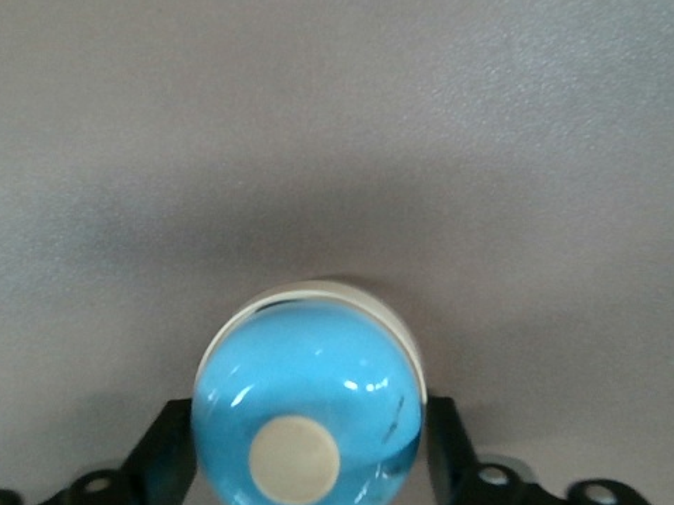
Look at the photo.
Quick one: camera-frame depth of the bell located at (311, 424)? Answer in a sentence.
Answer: The bell located at (311, 424) has a depth from the camera of 118 mm.
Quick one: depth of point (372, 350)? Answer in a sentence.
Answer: Point (372, 350) has a depth from the camera of 125 mm.
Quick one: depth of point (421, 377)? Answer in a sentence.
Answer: Point (421, 377) has a depth from the camera of 141 mm.
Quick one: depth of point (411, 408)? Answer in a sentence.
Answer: Point (411, 408) has a depth from the camera of 127 mm.
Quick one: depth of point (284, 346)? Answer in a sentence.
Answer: Point (284, 346) has a depth from the camera of 124 mm.
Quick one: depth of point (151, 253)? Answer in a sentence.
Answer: Point (151, 253) has a depth from the camera of 162 mm.
